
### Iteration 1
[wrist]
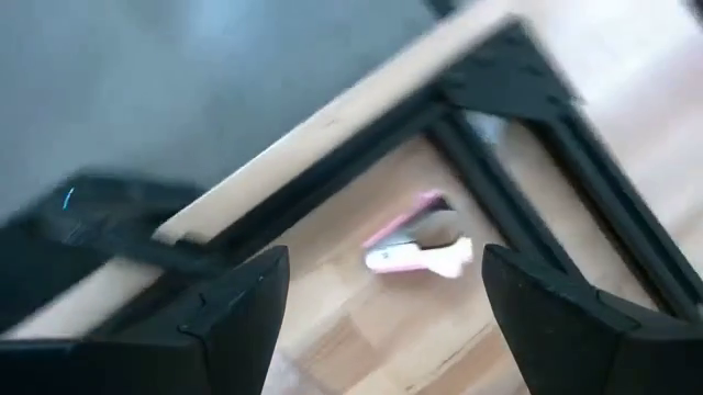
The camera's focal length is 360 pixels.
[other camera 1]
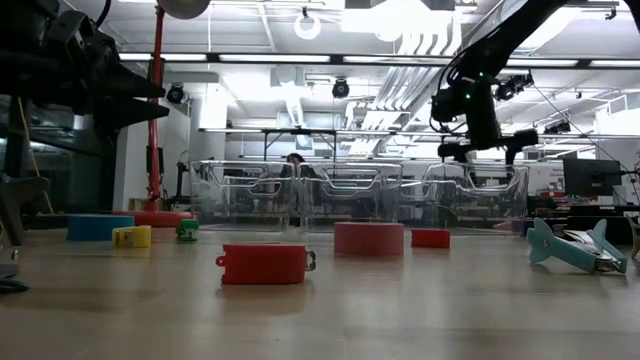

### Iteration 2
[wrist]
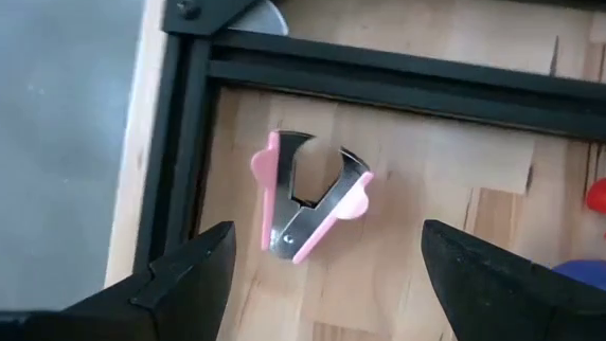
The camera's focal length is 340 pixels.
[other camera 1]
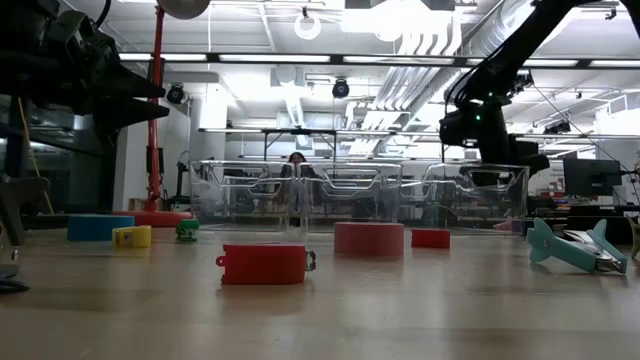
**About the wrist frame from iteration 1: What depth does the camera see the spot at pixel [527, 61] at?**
0.191 m

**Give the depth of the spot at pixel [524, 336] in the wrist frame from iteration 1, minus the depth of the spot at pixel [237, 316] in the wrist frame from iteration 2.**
-0.078 m

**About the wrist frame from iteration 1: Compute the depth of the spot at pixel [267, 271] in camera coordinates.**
0.085 m

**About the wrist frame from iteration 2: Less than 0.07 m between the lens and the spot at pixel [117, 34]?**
nope

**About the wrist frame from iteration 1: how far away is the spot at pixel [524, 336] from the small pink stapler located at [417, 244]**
0.117 m

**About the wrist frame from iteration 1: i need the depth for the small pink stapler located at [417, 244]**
0.201 m

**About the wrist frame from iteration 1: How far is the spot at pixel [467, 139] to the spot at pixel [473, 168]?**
0.016 m

